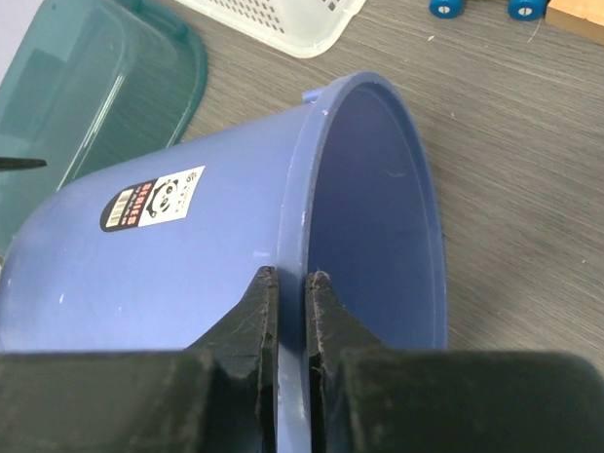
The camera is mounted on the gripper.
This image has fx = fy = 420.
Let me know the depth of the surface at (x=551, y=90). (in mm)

~326 mm

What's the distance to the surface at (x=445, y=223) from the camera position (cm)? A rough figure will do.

~35 cm

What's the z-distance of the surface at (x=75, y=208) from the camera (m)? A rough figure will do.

~0.22 m

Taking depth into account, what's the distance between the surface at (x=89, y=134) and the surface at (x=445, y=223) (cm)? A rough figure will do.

~36 cm

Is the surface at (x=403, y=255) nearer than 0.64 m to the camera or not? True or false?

True

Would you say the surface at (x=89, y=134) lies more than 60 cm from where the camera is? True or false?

False

